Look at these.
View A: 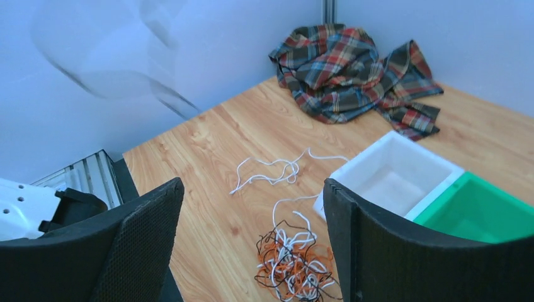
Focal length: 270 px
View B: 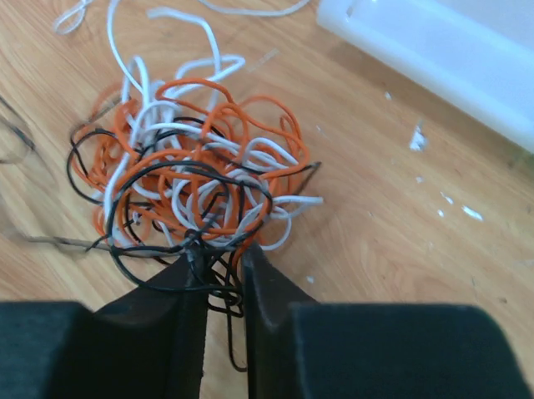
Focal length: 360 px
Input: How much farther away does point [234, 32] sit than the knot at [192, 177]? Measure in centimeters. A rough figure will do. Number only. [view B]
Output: 7
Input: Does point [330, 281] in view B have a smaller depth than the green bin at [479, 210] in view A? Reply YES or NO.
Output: YES
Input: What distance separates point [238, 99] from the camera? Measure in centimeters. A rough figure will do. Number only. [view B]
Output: 20
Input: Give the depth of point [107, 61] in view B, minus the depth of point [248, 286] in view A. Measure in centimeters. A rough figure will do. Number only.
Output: -17
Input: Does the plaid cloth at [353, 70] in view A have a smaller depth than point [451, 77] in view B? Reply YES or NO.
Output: NO
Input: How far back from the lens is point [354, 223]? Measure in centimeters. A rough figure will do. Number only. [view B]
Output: 17
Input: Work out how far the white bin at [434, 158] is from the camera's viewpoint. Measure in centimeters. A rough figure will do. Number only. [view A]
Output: 40
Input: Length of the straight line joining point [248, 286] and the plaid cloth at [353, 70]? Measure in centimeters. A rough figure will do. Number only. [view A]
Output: 53
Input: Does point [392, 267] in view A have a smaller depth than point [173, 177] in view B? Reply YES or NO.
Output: YES
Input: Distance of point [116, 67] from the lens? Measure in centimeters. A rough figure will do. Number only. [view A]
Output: 57
